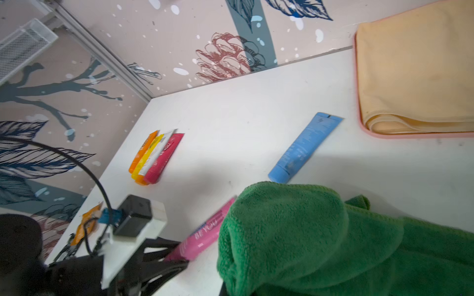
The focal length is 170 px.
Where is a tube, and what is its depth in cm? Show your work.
Position in the image: (205, 235)
Opposite edges: (199, 226), (213, 242)
Size in pixels = √((213 − 199)² + (242 − 226)²) = 21 px
Actual size ≈ 3.3 cm
Depth = focal length × actual size ÷ size in pixels = 170 × 3.3 ÷ 21 = 26.7 cm
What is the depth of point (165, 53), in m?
0.589
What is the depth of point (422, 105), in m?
0.225
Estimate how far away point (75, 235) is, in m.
0.455
